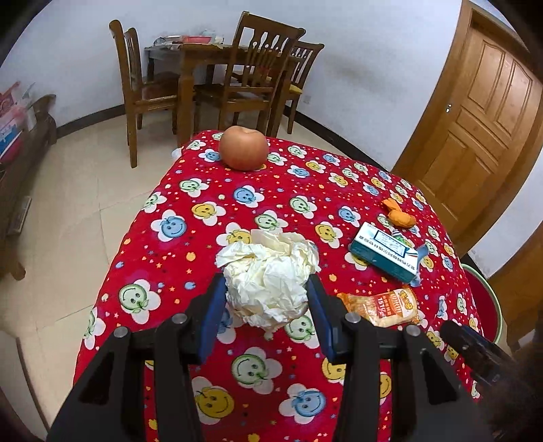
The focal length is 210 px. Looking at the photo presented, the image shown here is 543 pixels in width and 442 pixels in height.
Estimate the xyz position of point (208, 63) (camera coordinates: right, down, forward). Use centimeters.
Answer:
(-30.8, -81.8, 79.6)

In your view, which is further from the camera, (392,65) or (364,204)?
(392,65)

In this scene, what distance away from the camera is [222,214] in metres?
0.235

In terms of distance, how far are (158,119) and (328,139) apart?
1.669 metres

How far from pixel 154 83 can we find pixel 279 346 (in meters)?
1.925

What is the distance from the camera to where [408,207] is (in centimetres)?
35.7

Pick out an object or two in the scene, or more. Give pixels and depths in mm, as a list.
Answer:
- red smiley tablecloth [203,238]: 208 mm
- crumpled tissue wad [267,277]: 102 mm

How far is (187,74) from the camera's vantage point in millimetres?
784

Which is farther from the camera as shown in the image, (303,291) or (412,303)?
(412,303)

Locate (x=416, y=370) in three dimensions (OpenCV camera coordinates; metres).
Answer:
(0.047, 0.046, 0.041)

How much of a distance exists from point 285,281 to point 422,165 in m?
1.991

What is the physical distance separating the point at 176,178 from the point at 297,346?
0.248 m

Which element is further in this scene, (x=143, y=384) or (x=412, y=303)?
(x=412, y=303)

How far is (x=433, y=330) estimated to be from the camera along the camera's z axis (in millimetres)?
178

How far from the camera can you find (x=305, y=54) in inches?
51.60

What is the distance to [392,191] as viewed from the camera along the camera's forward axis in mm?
385

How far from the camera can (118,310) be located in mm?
131

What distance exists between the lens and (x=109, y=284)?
143mm
